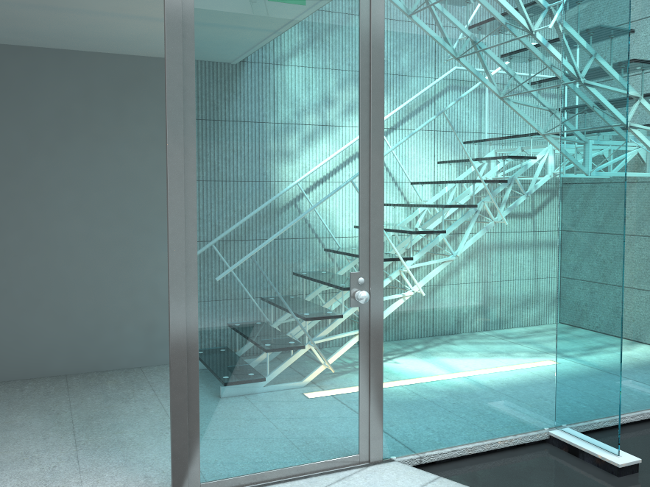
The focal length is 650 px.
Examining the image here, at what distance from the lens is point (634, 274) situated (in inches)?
129

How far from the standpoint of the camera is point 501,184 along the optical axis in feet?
9.52

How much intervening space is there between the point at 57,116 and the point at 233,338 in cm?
229

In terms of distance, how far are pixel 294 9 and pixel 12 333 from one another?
2.73 m

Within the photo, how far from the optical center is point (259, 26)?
2.42 meters

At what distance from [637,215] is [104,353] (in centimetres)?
323

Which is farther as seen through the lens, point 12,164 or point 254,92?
point 12,164

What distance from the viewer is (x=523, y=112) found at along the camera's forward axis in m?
2.92

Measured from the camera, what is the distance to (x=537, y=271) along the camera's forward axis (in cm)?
302

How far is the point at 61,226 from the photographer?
404cm

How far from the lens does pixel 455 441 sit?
9.50 ft

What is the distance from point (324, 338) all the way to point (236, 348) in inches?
14.1

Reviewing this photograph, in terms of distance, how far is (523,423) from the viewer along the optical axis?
3.04 metres

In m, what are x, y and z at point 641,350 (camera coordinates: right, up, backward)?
(1.62, -0.55, -3.32)

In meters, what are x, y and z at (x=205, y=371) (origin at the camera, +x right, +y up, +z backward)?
(-0.44, -0.47, -2.43)

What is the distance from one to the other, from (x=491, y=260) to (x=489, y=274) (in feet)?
0.20

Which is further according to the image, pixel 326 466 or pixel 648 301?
pixel 648 301

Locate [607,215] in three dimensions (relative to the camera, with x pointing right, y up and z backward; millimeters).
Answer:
(1216, 122, -2778)

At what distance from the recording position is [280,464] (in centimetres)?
257

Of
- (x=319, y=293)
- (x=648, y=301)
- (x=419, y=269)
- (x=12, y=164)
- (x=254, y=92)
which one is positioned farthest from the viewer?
(x=12, y=164)

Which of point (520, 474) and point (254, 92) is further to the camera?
point (520, 474)

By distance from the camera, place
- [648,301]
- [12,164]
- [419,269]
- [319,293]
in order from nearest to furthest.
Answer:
[319,293]
[419,269]
[648,301]
[12,164]

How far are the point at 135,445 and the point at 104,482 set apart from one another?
0.38 m
